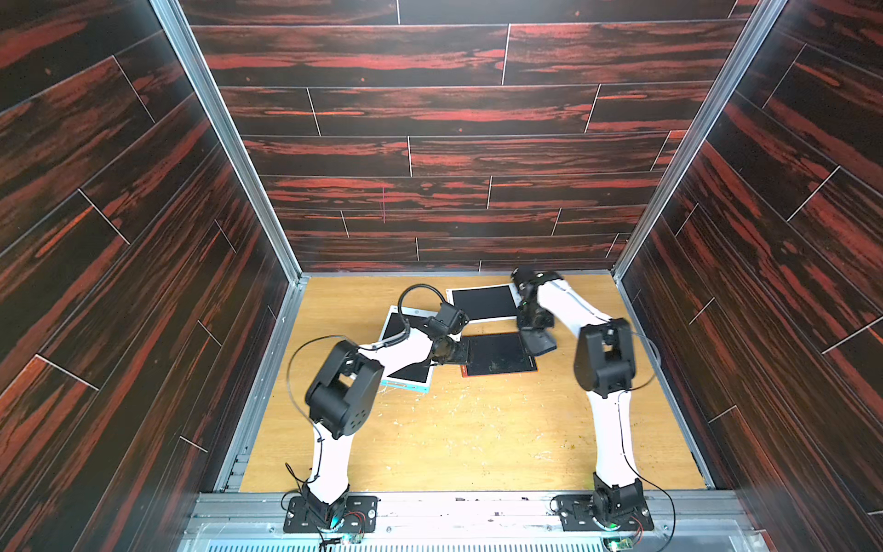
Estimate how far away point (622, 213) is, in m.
1.061
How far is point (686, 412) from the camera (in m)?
0.926
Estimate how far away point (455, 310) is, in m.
0.777
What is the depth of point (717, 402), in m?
0.817
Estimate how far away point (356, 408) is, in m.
0.512
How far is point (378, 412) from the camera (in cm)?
90.8
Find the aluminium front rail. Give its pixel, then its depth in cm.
(415, 522), 74.3 cm
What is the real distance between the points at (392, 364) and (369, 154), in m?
0.598
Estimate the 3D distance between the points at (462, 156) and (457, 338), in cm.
48.5
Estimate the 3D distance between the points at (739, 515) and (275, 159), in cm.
143.0
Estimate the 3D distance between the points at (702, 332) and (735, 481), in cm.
34.6
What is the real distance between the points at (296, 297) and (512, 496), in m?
0.918
